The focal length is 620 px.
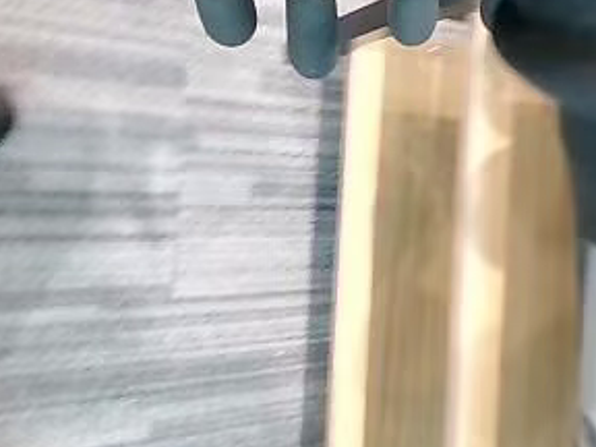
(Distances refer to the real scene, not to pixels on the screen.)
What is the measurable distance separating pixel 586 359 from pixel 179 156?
54.0 cm

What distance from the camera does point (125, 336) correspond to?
582 mm

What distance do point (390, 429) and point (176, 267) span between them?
0.242 meters

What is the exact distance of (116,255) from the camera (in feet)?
1.869

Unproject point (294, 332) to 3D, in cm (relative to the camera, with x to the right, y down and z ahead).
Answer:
(-0.2, 10.9, 65.8)

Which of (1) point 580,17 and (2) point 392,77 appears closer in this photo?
(1) point 580,17

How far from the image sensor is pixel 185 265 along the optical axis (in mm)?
598

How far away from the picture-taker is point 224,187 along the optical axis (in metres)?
0.605

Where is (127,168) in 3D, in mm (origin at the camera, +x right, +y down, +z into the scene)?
(-151, -51, 564)

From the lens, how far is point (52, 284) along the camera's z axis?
0.550 metres

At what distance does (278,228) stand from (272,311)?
8.3 centimetres

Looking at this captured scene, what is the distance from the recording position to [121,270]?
573 millimetres

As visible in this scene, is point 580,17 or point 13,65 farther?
point 13,65

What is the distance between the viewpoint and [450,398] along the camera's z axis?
1.292 feet

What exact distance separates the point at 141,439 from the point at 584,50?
0.609 m

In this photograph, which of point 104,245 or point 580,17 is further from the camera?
point 104,245

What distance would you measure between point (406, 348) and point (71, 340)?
292 millimetres

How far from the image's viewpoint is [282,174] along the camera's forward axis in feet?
2.069

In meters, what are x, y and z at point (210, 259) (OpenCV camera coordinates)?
(-0.082, 0.032, 0.607)

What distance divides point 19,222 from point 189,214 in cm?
14.1

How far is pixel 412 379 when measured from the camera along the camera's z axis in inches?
22.81
